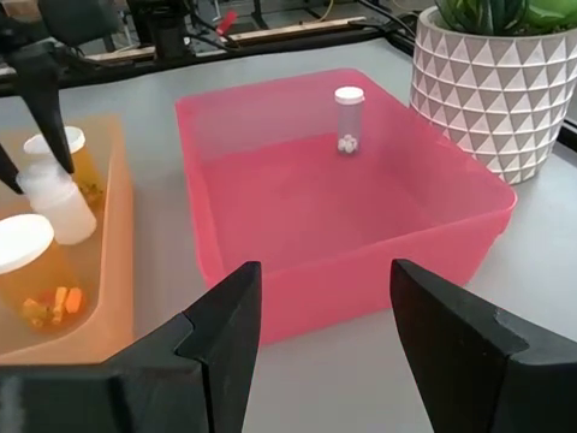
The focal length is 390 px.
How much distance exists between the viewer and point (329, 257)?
19.6cm

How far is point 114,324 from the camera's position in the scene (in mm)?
206

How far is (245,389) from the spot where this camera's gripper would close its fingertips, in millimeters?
38

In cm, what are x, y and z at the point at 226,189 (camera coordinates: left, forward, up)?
(5.7, 36.2, 2.5)

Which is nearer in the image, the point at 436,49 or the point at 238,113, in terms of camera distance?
the point at 436,49

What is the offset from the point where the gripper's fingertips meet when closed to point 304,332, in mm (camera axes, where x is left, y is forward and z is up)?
(3, 129, -53)

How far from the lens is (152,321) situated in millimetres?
254

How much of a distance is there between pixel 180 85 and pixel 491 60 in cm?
43.9

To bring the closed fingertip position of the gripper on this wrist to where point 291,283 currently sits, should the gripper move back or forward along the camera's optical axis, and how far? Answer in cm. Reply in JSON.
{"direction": "forward", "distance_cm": 8.8}

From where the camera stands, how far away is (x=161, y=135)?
45.9 centimetres

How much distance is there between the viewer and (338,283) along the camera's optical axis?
20.9 cm

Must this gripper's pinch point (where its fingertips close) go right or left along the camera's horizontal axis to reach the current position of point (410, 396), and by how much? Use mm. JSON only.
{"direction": "right", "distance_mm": 51}

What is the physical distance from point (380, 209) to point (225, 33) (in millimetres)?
503

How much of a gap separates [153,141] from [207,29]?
1.010 feet

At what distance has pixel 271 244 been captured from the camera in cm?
30.0

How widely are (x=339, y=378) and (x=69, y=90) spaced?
1.988ft

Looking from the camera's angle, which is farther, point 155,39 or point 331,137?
point 155,39

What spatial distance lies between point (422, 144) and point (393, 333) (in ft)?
0.497

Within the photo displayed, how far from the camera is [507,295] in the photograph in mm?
245

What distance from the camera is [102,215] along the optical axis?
346 mm

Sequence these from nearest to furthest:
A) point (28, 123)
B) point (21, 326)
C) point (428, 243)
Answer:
point (428, 243), point (21, 326), point (28, 123)

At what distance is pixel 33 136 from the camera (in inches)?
13.51

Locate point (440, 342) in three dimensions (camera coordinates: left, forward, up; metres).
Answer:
(-0.031, 0.078, -0.025)

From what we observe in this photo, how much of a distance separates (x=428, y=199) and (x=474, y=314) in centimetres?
25.6

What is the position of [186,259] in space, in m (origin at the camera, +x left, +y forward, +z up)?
(0.076, 0.296, -0.032)

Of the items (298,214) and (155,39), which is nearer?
(298,214)

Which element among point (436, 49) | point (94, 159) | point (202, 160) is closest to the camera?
point (436, 49)
